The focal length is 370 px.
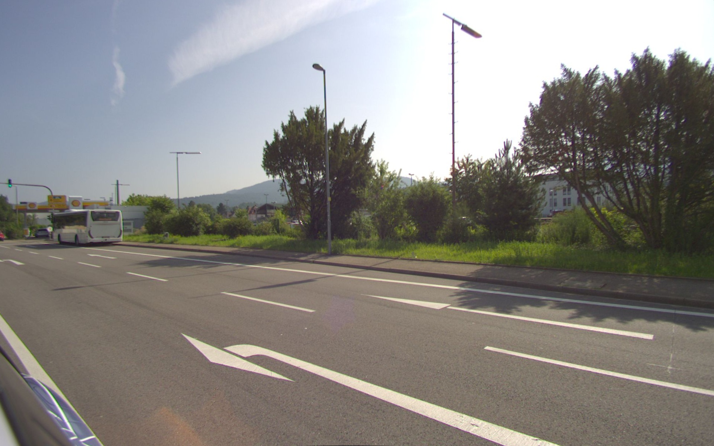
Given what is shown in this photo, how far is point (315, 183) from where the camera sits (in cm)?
1912

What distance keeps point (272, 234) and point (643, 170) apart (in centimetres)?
2213

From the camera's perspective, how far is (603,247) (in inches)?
461

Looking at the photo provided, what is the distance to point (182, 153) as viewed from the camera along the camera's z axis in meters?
46.6

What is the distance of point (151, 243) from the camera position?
31302 mm

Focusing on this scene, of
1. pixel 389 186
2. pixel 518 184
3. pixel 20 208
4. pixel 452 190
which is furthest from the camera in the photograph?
pixel 20 208

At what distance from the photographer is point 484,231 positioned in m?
16.4

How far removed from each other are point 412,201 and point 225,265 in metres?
8.77

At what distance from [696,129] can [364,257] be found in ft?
33.9

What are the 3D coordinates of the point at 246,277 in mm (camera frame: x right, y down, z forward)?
(-3178, 1622, 11204)

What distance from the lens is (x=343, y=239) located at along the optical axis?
21.3 m

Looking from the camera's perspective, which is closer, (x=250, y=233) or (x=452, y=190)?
(x=452, y=190)

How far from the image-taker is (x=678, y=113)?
31.6ft

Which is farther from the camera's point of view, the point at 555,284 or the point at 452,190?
the point at 452,190

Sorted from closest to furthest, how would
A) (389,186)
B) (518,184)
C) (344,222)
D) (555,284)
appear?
(555,284), (518,184), (389,186), (344,222)

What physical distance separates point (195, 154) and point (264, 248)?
106ft

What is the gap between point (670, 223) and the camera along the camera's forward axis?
422 inches

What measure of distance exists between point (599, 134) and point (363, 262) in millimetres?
8387

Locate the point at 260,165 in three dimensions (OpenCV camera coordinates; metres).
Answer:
(-5.73, -3.42, 23.38)

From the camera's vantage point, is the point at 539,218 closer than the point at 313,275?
No

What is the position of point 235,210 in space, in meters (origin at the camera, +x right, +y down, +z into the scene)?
(-14.67, -1.36, 46.87)

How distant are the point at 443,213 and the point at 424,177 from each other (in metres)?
1.92

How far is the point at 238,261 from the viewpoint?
16.1 metres
